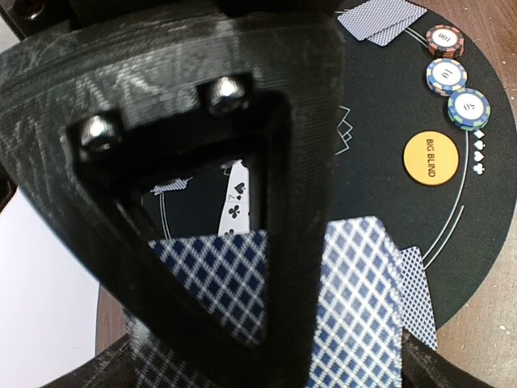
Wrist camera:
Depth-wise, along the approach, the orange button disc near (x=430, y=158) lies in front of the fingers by 5in.
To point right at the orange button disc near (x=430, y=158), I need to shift 5in to the right and 2in up.
